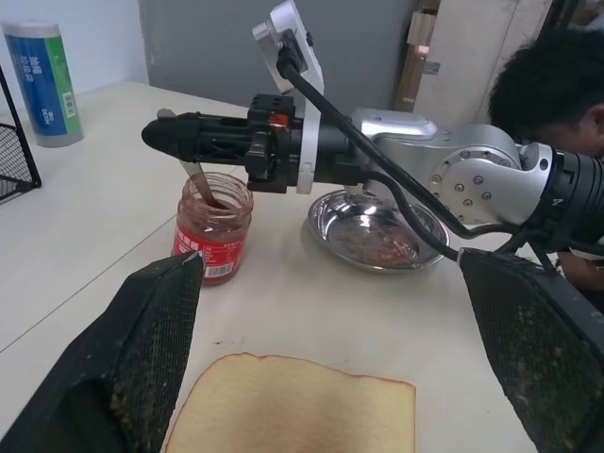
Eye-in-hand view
Depth comparison between the jam near (214, 220) and pixel (211, 394): which is farther?
The jam near (214, 220)
Depth to pixel (247, 426), please. Roughly is fine.
21cm
Estimate depth: the round steel dish near (377, 231). Roughly is fine.
39cm
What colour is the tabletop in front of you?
The tabletop is white or off-white.
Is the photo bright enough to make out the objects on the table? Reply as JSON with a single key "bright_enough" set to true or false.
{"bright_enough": true}
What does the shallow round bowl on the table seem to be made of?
Shiny metal
depth of the spoon near (193, 176)
Roughly is fine.
27cm
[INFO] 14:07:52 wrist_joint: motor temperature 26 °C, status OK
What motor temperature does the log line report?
The log line reports a motor temperature of 26 °C.
